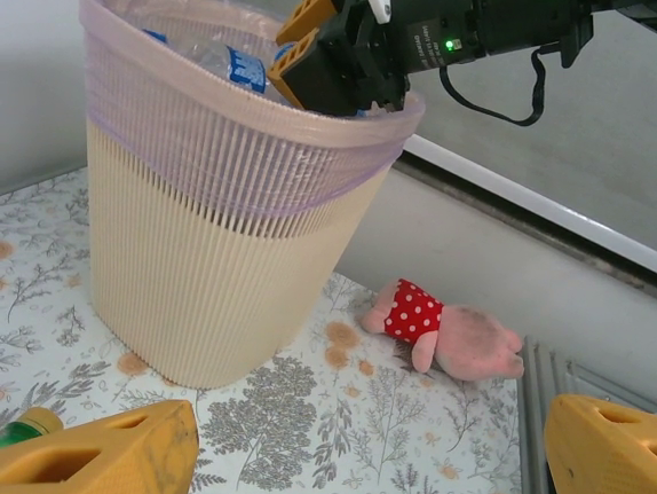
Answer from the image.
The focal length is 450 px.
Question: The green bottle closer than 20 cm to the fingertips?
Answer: Nope.

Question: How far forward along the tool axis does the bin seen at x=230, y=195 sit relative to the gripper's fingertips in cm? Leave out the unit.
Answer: 22.4

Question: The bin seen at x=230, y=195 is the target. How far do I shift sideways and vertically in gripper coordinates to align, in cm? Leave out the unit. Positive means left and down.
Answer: (9.4, 2.5)

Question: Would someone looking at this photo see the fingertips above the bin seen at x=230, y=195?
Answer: Nope.

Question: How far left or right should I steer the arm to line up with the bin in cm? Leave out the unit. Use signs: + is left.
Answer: 9.4

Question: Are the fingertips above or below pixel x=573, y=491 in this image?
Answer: Above.

